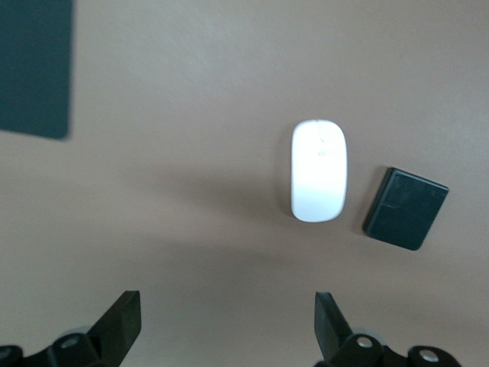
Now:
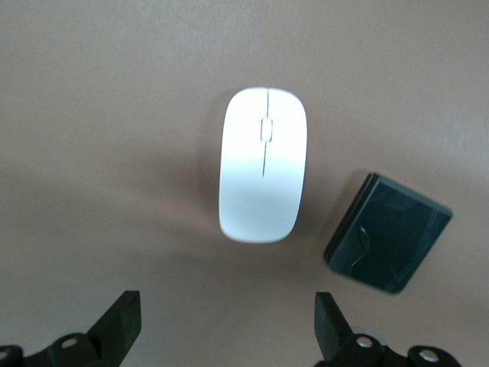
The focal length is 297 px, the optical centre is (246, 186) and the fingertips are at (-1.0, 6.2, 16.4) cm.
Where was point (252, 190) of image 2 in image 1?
[314, 186]
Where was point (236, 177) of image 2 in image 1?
[303, 178]
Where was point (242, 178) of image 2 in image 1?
[307, 179]
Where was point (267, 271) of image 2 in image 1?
[324, 242]
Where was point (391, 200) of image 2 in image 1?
[405, 184]
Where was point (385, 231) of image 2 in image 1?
[403, 205]
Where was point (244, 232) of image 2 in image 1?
[309, 215]
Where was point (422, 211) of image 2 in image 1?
[427, 189]
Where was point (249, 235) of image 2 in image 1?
[313, 217]
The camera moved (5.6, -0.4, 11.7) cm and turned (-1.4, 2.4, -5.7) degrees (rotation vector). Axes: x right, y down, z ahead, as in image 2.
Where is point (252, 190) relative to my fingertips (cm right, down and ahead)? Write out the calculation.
Same point in image 1: (314, 186)
Lens distortion: small
Without the rotation = (314, 186) rotated by (1.4, -2.4, 5.7) degrees = (301, 185)
Parallax in x = 301 − 252 = 49 px
Pixels from centre = 301 − 246 = 55 px
Depth = (focal length × move right − pixels from centre × move ahead) ÷ parallax = (297 × 5.6 − 55 × 11.7) ÷ 49 = (1663.2 − 643.5) ÷ 49 = 1019.7 ÷ 49 = 20.8 cm
Right of the camera = (x − centre x) × depth ÷ focal length = (252 − 246) × 20.8 ÷ 297 = 0.4 cm
Down from the camera = (y − centre y) × depth ÷ focal length = (190 − 186) × 20.8 ÷ 297 = 0.3 cm
Offset = (right, down, depth) − fingertips = (0.4, 0.3, 20.8) − (-1.0, 6.2, 16.4) = (1.4, -5.9, 4.4) cm
Is that point where the fingertips would close? no
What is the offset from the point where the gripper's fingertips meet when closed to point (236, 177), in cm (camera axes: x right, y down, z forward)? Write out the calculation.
Same point in image 1: (303, 178)
Lens distortion: small
Without the rotation = (303, 178) rotated by (1.4, -2.4, 5.7) degrees = (291, 176)
Parallax in x = 291 − 236 = 55 px
Pixels from centre = 291 − 246 = 45 px
Depth = (focal length × move right − pixels from centre × move ahead) ÷ parallax = (297 × 5.6 − 45 × 11.7) ÷ 55 = (1663.2 − 526.5) ÷ 55 = 1136.7 ÷ 55 = 20.7 cm
Right of the camera = (x − centre x) × depth ÷ focal length = (236 − 246) × 20.7 ÷ 297 = -0.7 cm
Down from the camera = (y − centre y) × depth ÷ focal length = (177 − 186) × 20.7 ÷ 297 = -0.6 cm
Offset = (right, down, depth) − fingertips = (-0.7, -0.6, 20.7) − (-1.0, 6.2, 16.4) = (0.3, -6.8, 4.3) cm
Is that point where the fingertips would close? no
